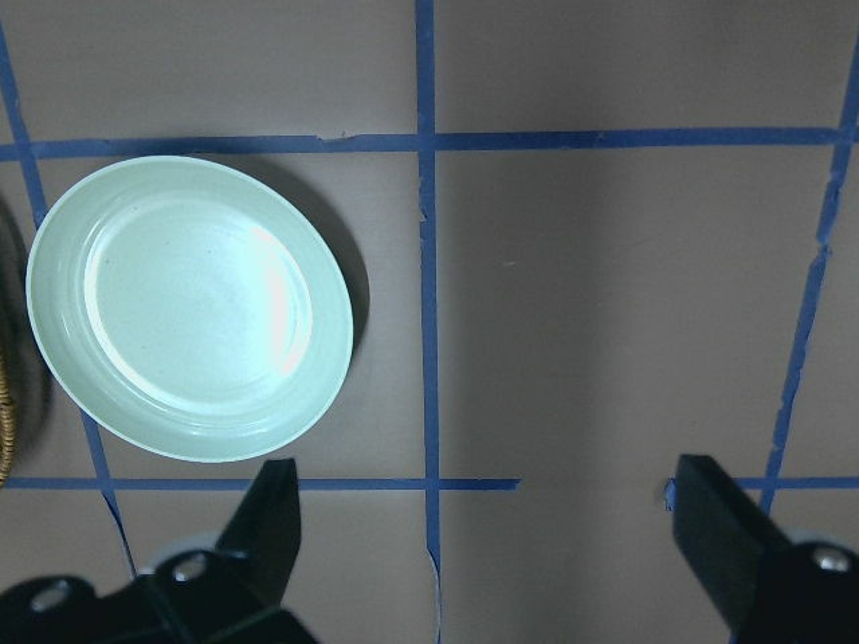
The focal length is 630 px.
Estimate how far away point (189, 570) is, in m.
0.10
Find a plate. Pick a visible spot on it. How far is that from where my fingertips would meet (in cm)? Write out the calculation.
Where the fingertips would meet: pixel (484, 472), depth ≈ 15.9 cm
Plate: pixel (189, 307), depth ≈ 39.6 cm
Forward = object depth - fingertip depth = 39.6 - 15.9 = 23.7 cm
Right of the fingertips ≈ -16.9 cm
Down from the fingertips ≈ -4.7 cm
Straight-line distance = √(forward² + right² + down²) = √(23.7² + (-16.9)² + (-4.7)²) = 29.5 cm
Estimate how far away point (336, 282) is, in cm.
37.1
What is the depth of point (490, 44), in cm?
34.1
